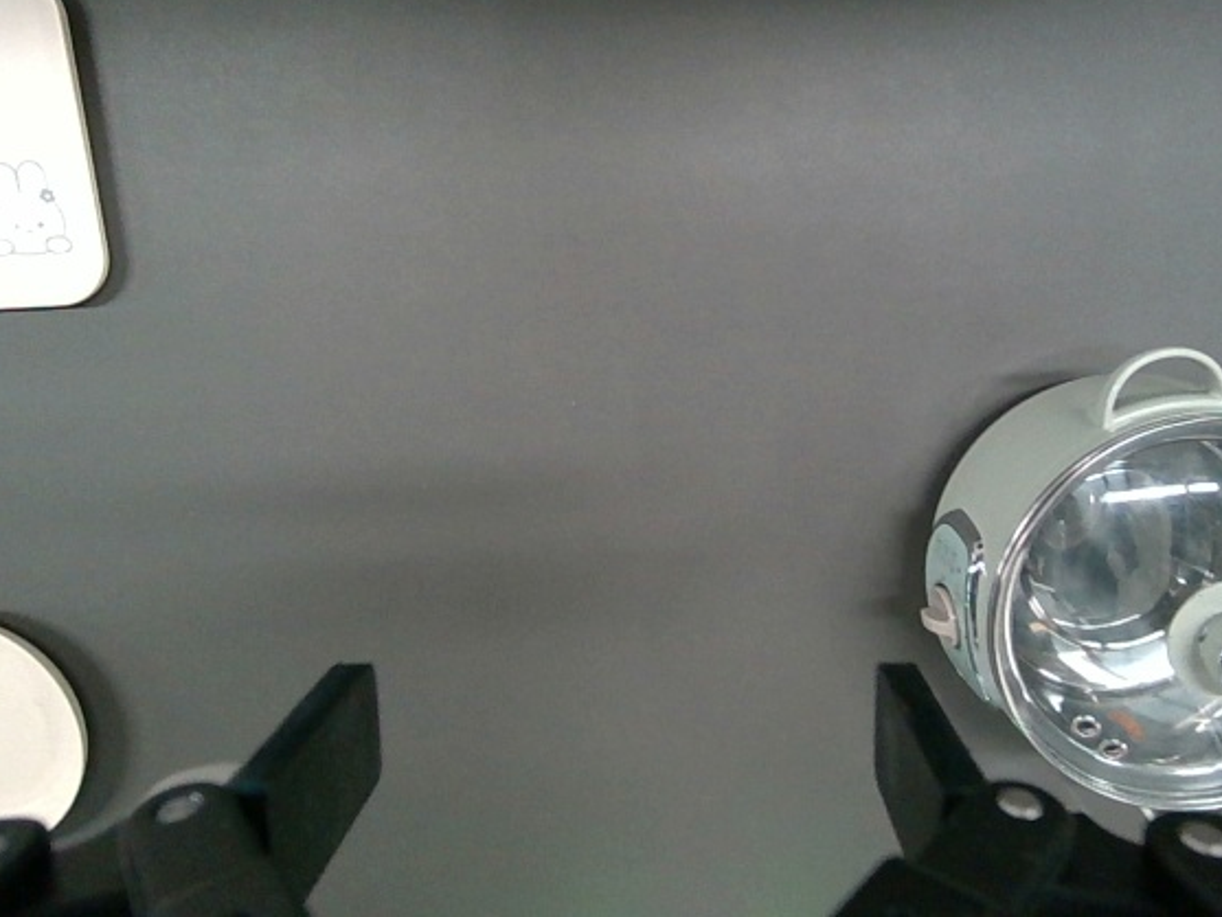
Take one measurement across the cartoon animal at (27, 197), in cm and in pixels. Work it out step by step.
Real span ≈ 6.1 cm
Endpoints: (26, 163), (31, 253)
Apparent span = √((31 - 26)² + (253 - 163)²) = 90 px
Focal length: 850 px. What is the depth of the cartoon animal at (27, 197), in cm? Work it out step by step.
Depth = focal length × real span / apparent span = 850 × 6.1 / 90 = 57.6 cm
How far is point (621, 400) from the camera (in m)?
0.605
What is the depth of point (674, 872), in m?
0.679
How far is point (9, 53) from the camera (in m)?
0.559
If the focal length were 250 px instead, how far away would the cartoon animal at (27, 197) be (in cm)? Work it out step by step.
Depth = focal length × real span / apparent span = 250 × 6.1 / 90 = 16.9 cm
